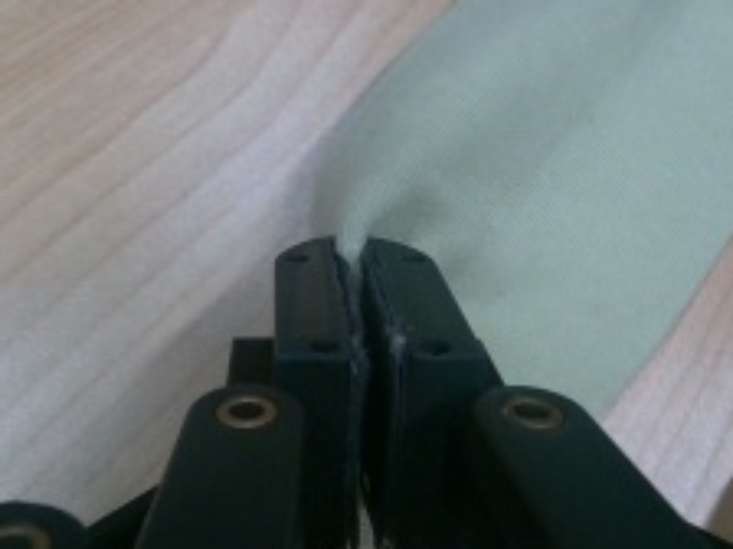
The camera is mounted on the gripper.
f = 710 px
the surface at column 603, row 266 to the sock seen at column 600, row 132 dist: 2.8 centimeters
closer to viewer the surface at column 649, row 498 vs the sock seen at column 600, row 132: the surface at column 649, row 498
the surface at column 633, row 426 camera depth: 12.4 centimeters
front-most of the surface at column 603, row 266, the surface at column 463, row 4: the surface at column 603, row 266
